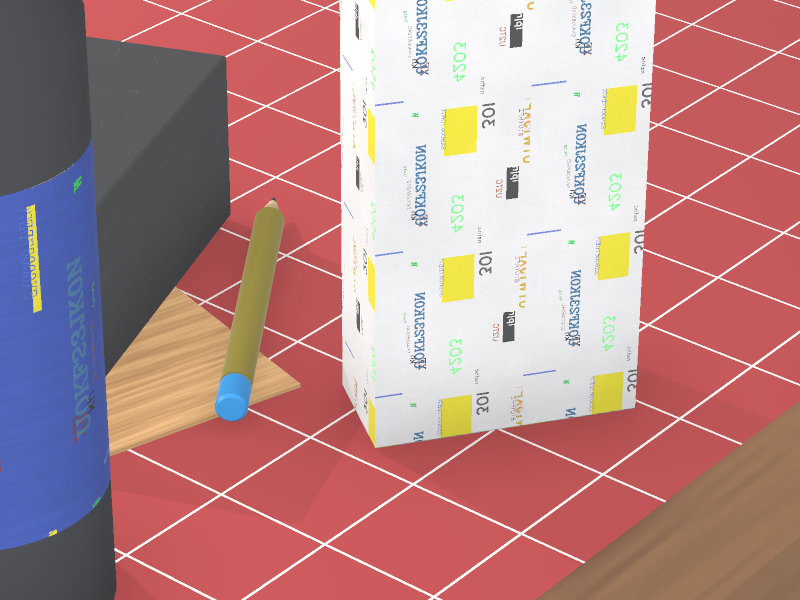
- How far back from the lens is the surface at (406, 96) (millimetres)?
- Seen from the camera, the surface at (406, 96) lies at a depth of 874mm.
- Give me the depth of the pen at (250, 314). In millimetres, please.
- The pen at (250, 314) has a depth from the camera of 984mm.
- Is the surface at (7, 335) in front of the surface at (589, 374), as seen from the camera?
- yes
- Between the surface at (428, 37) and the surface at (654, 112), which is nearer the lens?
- In this photo, of the surface at (654, 112) and the surface at (428, 37), the one closer to the camera is the surface at (428, 37).
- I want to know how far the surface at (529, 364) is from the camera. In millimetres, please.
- Seen from the camera, the surface at (529, 364) lies at a depth of 934mm.
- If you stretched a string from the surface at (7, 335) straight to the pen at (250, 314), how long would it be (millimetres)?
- The segment joining the surface at (7, 335) and the pen at (250, 314) has a length of 207mm.
